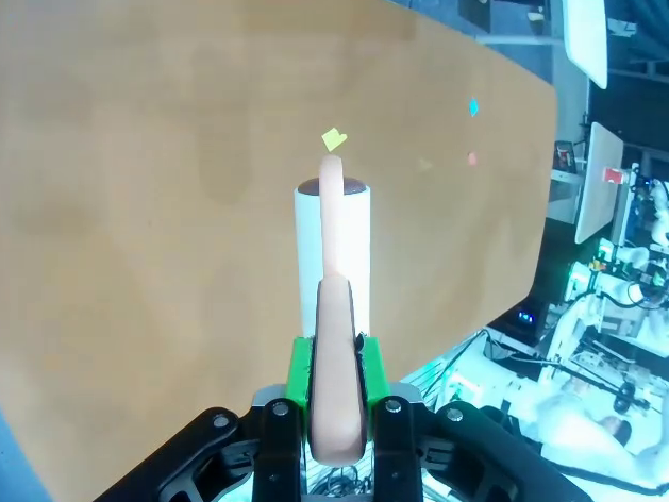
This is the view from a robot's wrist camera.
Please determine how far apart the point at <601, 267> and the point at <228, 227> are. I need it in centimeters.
247.7 centimeters
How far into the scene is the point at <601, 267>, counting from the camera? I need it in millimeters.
2055 millimeters
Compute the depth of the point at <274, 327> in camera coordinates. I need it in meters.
0.441 meters
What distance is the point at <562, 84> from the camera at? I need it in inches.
120.2 inches
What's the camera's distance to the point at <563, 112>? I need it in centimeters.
317.7 centimeters
